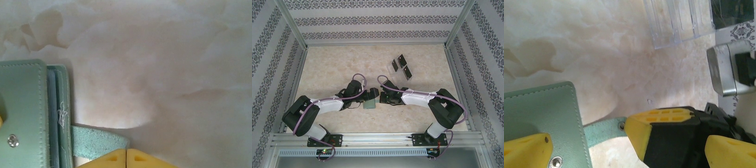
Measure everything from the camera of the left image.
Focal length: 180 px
Counting only the direction the gripper points, the holder near (14, 116) is ahead of the jaw tips by 0.03 meters.
The alignment correction needed for the holder near (14, 116) in the tool frame is 0.07 meters left and 0.01 meters up.
